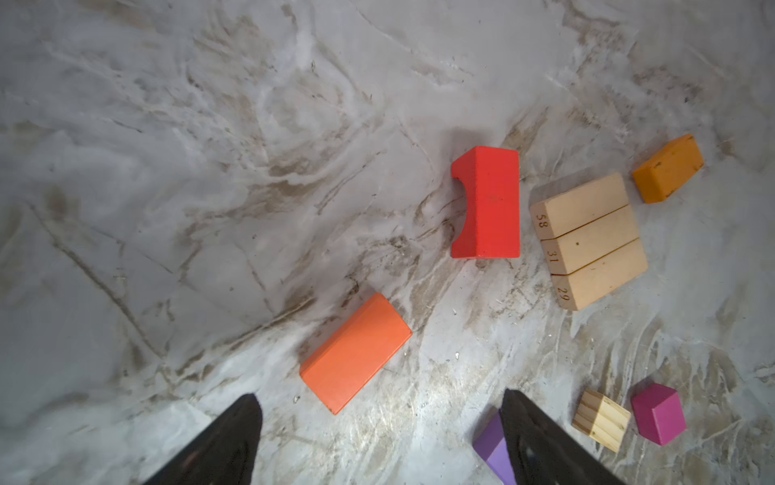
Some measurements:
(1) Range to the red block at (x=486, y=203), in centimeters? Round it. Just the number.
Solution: 16
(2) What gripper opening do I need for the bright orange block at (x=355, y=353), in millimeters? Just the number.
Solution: 32
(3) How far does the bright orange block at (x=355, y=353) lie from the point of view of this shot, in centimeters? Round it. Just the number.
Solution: 15
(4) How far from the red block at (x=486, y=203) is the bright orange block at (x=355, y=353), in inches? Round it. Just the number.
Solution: 4
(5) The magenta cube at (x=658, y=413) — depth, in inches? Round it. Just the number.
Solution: 8
